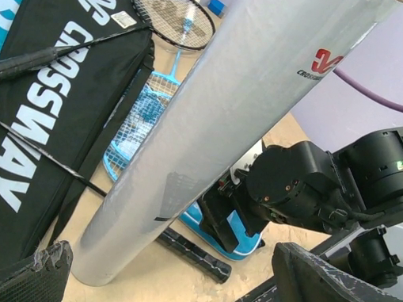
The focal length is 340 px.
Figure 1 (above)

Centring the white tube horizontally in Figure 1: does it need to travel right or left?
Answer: Left
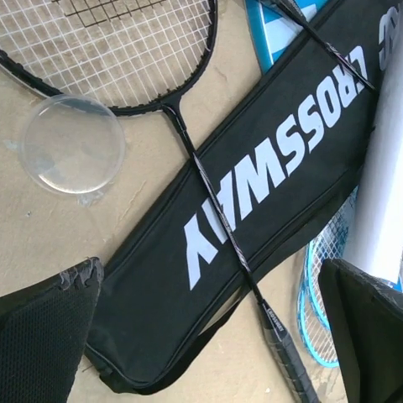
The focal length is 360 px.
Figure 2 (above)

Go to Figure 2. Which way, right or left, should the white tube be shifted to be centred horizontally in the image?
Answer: Left
